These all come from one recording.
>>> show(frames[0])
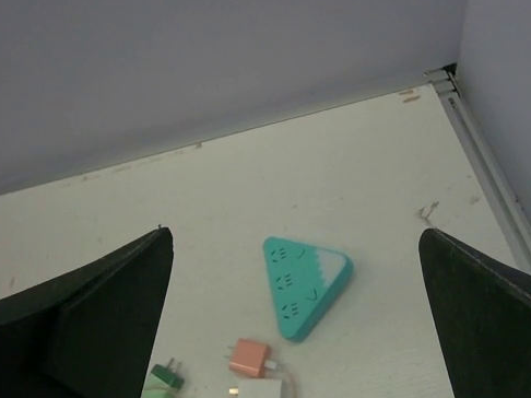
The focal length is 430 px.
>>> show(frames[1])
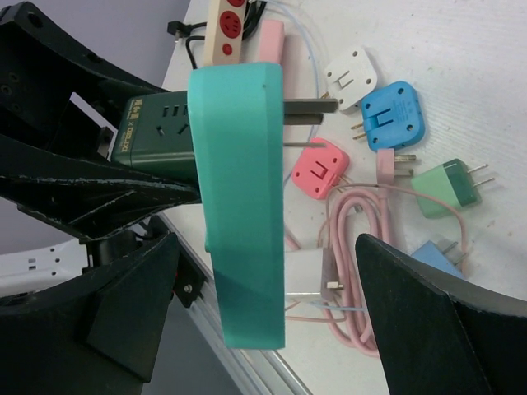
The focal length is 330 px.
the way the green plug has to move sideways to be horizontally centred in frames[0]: right.
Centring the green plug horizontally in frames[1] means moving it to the left.
